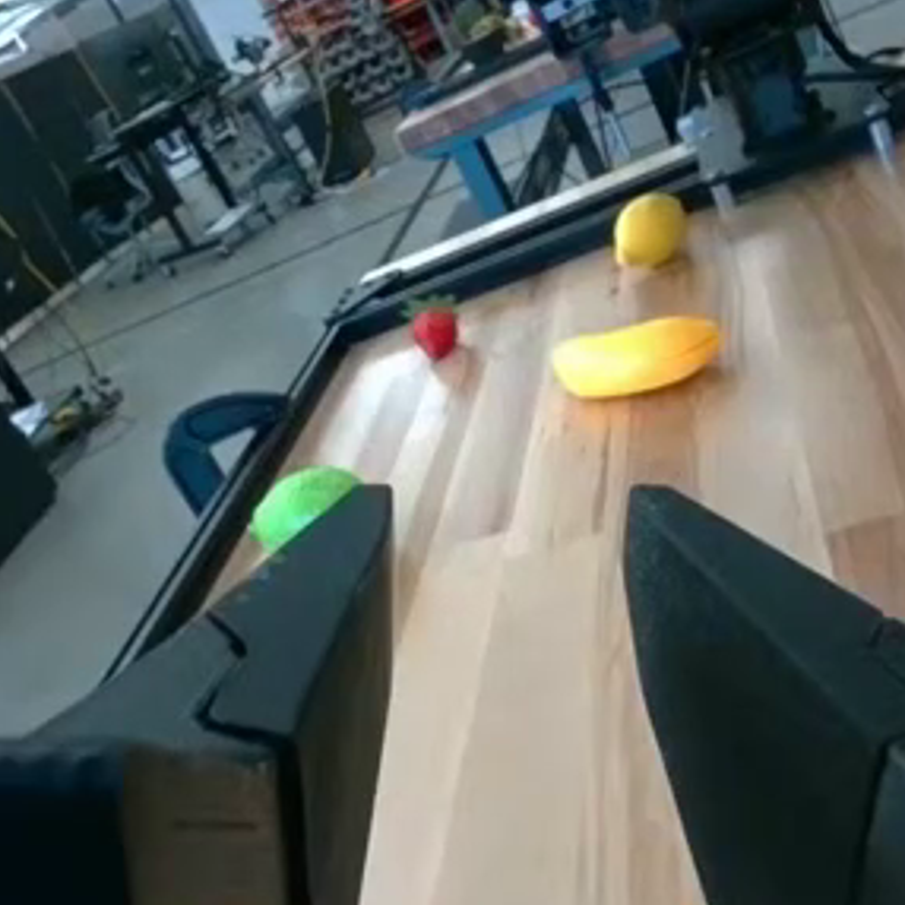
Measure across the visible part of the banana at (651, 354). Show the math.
Actual span ≈ 8.5 cm
Edge pixels: (558, 376), (721, 339)
Span in pixels = √((721 - 558)² + (376 - 339)²) = 167 px
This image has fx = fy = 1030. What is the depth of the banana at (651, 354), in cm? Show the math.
Depth = focal length · actual span / span in pixels = 1030 · 8.5 / 167 = 52.4 cm
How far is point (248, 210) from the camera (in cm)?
580.0
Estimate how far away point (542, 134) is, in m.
2.43
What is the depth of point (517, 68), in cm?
188.9
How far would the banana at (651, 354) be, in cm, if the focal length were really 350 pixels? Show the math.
Depth = focal length · actual span / span in pixels = 350 · 8.5 / 167 = 17.8 cm
